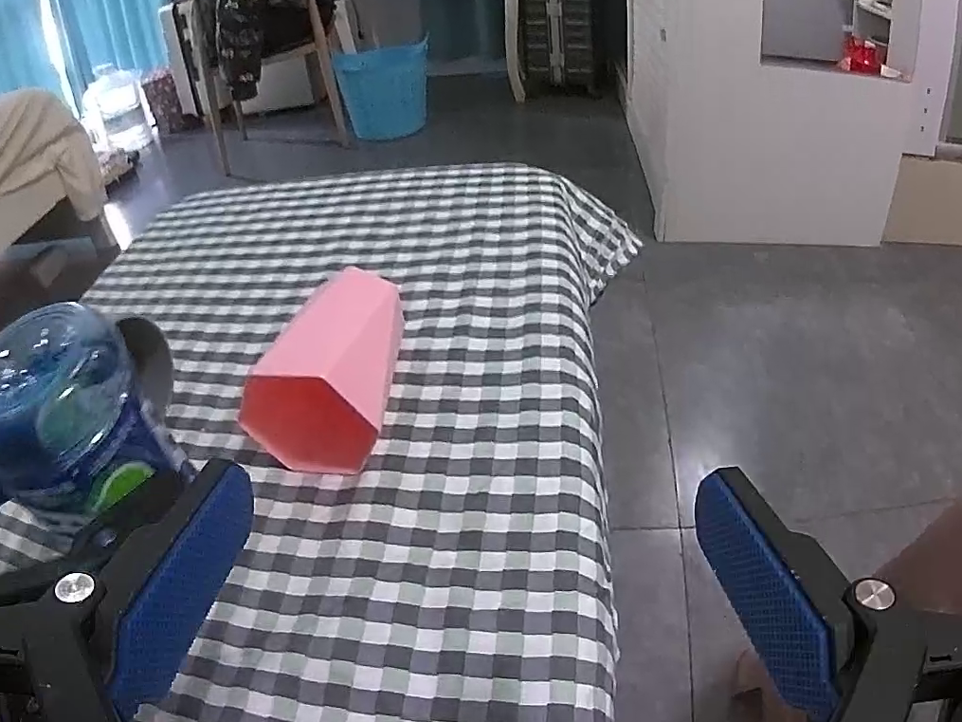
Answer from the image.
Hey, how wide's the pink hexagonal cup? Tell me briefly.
Somewhere near 0.058 meters.
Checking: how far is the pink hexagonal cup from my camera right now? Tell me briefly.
0.232 meters.
